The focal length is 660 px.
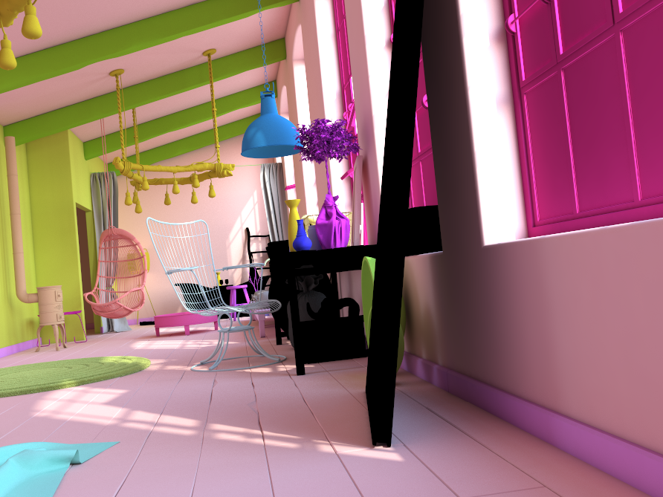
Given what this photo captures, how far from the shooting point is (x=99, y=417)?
11.4 ft

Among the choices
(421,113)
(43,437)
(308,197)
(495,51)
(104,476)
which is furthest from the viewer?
(308,197)

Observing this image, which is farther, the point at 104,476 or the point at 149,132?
the point at 149,132

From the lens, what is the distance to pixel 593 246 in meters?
1.92

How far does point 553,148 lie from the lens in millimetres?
2541

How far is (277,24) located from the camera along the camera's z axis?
8.96 meters

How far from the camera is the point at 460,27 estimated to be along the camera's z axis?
2792mm

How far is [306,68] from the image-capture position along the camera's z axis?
24.8ft

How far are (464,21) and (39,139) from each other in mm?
8727

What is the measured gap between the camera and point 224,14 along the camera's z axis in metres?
7.41

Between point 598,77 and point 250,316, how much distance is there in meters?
3.70

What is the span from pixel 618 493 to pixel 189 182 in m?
8.39

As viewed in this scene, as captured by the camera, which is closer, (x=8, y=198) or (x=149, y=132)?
(x=8, y=198)

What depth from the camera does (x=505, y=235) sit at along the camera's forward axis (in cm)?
277

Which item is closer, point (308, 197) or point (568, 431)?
point (568, 431)

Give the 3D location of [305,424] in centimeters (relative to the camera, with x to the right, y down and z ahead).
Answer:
(-11, 77, 290)

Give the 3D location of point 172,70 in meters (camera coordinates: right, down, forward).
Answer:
(-2.24, -2.50, 9.21)

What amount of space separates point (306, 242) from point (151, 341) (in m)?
4.63

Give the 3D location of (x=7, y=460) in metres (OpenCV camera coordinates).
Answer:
(-1.20, 0.79, 2.43)

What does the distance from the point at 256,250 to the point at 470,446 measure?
11.4 m

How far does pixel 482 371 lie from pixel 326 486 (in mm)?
1117

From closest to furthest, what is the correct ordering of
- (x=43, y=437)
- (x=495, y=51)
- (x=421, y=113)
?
(x=495, y=51) < (x=43, y=437) < (x=421, y=113)

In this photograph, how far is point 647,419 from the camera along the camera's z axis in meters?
1.73
